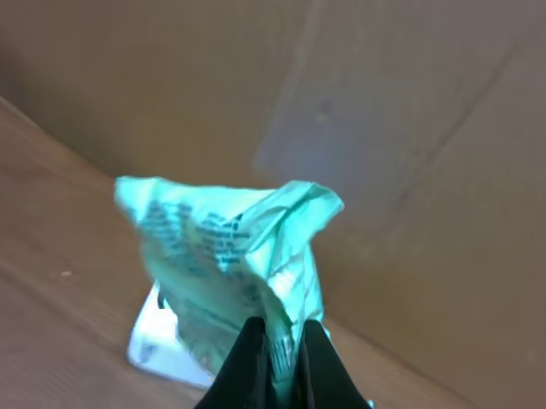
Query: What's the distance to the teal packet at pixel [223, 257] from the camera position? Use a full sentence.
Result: The distance between the lens and the teal packet at pixel [223, 257] is 9.5 cm.
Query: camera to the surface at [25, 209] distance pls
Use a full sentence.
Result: Looking through the camera, the surface at [25, 209] is about 41.9 cm away.
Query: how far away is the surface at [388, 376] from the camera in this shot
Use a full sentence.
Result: The surface at [388, 376] lies at roughly 40.5 cm from the camera.
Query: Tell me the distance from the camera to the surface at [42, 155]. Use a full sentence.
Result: The surface at [42, 155] has a depth from the camera of 48.1 cm.
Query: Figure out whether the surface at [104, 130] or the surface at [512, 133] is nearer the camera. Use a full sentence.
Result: Looking at the surface at [512, 133] and the surface at [104, 130], what sits nearer the lens is the surface at [512, 133].
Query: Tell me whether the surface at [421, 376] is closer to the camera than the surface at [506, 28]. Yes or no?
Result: No.
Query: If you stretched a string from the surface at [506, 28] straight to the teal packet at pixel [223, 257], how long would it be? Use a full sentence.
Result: The teal packet at pixel [223, 257] lies at a distance from the surface at [506, 28] of about 24.6 cm.
